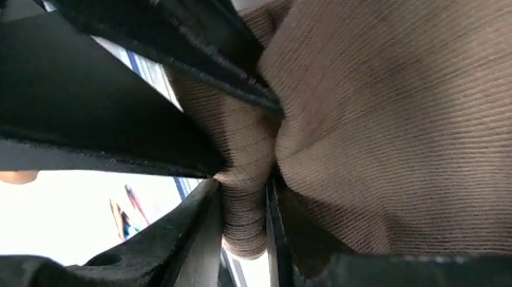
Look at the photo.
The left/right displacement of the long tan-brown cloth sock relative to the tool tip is 1.5 inches right.
